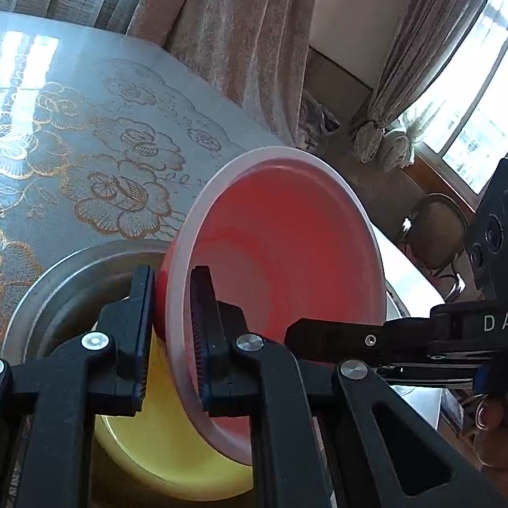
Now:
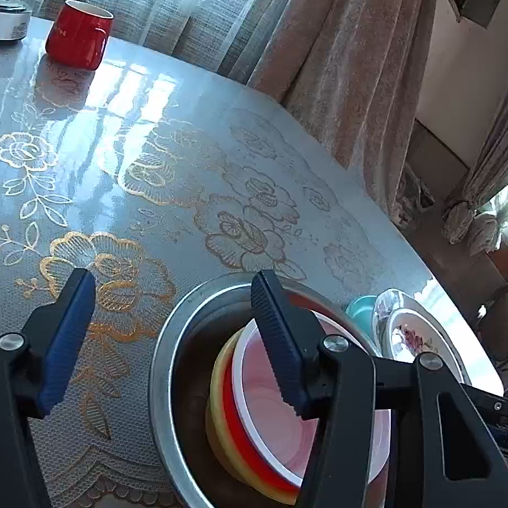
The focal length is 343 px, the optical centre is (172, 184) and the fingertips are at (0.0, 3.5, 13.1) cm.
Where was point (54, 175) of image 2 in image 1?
out of view
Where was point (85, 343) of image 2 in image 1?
out of view
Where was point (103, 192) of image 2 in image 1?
out of view
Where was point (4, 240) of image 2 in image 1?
out of view
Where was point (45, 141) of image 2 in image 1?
out of view
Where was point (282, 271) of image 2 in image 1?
[169, 225]
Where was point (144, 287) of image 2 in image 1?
[9, 277]
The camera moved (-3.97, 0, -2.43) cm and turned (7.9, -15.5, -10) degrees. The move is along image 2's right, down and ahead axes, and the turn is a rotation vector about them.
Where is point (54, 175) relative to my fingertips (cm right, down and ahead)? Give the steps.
In image 1: out of view, so can't triangulate
Estimated depth ~ 27.3 cm
Right of the camera ~ -9.8 cm
Down from the camera ~ -0.7 cm
Offset = (right, down, depth) - fingertips = (-9.8, -0.7, 27.3) - (0.0, 3.5, 13.1) = (-9.8, -4.2, 14.2) cm
Would closing now pinch that exact spot? no
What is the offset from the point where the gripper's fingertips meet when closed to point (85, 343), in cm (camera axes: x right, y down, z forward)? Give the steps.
In image 1: out of view, so can't triangulate
Estimated depth ~ 17.4 cm
Right of the camera ~ -4.9 cm
Down from the camera ~ 8.9 cm
Offset = (right, down, depth) - fingertips = (-4.9, 8.9, 17.4) - (0.0, 3.5, 13.1) = (-4.9, 5.4, 4.3) cm
Would closing now pinch that exact spot? no
